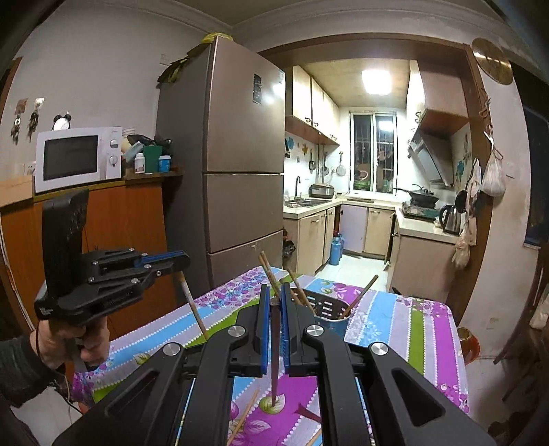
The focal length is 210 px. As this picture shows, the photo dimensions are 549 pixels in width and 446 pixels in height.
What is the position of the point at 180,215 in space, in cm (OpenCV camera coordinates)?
(-47.1, -9.5, 99.7)

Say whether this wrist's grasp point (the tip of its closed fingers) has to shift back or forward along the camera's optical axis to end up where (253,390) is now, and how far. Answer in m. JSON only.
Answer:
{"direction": "forward", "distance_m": 0.178}

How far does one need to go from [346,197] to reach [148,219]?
282.2 cm

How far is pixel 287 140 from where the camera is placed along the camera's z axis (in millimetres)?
2422

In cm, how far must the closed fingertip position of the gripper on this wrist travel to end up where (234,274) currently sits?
92.6

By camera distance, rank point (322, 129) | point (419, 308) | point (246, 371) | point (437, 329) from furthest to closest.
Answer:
point (322, 129) → point (419, 308) → point (437, 329) → point (246, 371)

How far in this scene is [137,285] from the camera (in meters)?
0.149

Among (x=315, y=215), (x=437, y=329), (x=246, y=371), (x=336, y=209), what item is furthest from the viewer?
(x=336, y=209)

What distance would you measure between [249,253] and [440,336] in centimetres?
92.3

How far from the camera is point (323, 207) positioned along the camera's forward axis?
7.138 feet

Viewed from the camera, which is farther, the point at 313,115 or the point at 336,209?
the point at 336,209

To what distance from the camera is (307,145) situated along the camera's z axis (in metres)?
2.906

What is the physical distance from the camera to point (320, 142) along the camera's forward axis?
9.467ft

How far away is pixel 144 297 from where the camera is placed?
0.877 metres

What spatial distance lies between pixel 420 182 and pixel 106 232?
3457 mm

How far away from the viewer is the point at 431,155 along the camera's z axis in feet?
4.711

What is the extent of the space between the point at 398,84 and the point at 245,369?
2.812 metres

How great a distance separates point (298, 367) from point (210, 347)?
0.109ft

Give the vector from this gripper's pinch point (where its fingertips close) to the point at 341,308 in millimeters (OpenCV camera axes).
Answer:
(130, 105, 244)

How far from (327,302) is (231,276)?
2.254ft

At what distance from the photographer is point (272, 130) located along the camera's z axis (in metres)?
1.068

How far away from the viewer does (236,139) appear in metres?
0.882

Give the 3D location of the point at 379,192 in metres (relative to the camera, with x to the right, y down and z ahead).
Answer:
(1.696, -0.668, 3.037)

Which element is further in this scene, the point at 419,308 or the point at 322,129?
the point at 322,129

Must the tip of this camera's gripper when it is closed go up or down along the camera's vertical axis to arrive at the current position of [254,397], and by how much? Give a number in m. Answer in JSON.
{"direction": "down", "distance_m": 0.253}

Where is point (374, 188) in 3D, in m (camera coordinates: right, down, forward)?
(1.619, -0.731, 3.068)

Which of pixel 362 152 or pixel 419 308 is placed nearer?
pixel 419 308
